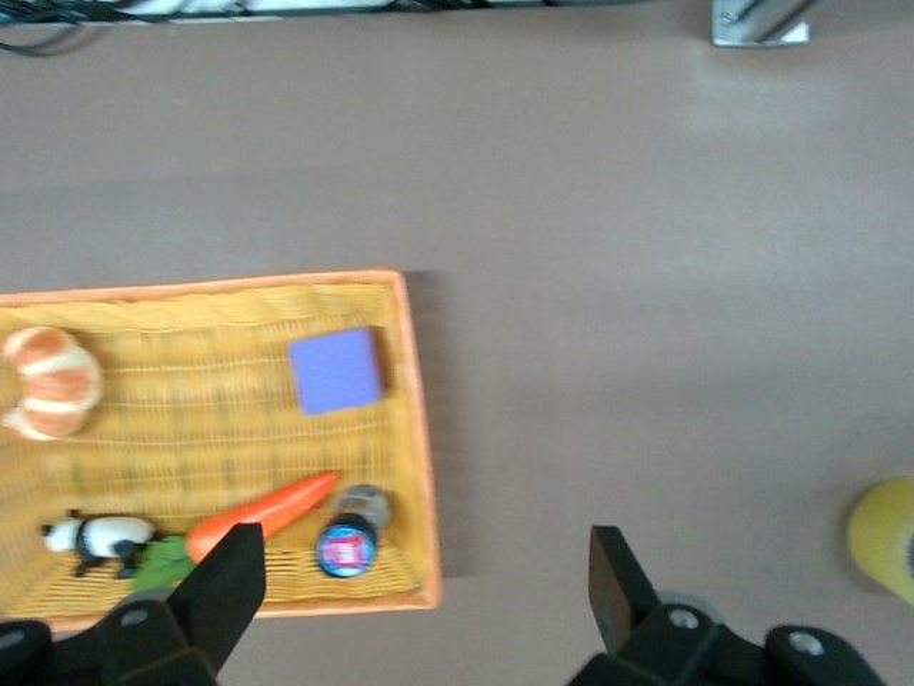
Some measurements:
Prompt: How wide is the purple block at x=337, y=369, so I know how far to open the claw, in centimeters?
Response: I'd say 6.7 cm.

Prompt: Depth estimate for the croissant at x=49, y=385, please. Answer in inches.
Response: Looks like 17.8 in.

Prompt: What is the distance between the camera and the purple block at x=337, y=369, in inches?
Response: 17.2 in.

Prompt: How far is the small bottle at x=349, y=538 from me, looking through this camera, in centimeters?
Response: Somewhere near 42.6 cm.

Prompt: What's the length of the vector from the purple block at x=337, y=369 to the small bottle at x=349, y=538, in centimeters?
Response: I get 13.1 cm.

